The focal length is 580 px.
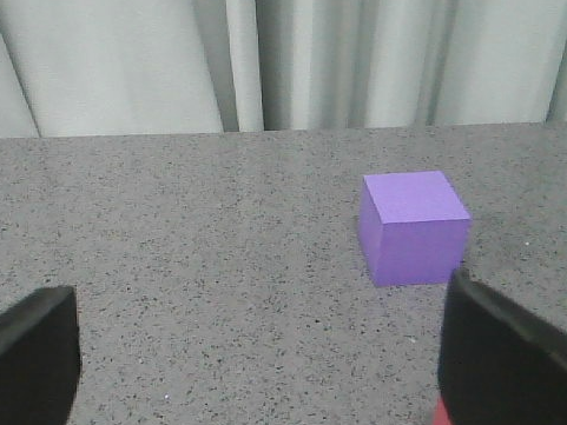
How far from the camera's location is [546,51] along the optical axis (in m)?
0.59

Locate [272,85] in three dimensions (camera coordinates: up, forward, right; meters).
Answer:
(0.139, 0.626, -0.012)

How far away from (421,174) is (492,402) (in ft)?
1.20

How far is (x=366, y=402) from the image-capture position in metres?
0.35

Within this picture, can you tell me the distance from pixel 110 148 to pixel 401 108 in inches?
12.24

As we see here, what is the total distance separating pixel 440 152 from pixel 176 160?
26.4 cm

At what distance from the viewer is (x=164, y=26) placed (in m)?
0.55

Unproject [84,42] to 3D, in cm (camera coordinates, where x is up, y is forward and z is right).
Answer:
(16.8, 55.8, -19.7)

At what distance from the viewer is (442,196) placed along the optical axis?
1.380 ft

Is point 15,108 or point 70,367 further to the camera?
point 15,108

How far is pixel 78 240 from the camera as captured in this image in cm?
47.2

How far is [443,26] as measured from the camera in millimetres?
614

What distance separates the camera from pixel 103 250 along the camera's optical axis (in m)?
0.46

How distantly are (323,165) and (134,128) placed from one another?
20.9 centimetres

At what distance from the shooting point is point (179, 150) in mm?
587

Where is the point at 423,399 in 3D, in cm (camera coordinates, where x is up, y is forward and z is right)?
(-11.1, 35.5, 8.3)

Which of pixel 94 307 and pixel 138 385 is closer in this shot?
pixel 138 385

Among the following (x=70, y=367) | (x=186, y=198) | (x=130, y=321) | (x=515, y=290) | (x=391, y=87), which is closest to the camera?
(x=70, y=367)

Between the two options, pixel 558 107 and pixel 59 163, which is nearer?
pixel 59 163

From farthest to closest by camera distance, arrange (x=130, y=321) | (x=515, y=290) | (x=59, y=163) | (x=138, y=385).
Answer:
(x=59, y=163) → (x=515, y=290) → (x=130, y=321) → (x=138, y=385)

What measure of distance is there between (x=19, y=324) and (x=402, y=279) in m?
0.37

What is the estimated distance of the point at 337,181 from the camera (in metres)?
0.54

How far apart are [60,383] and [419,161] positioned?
0.51m
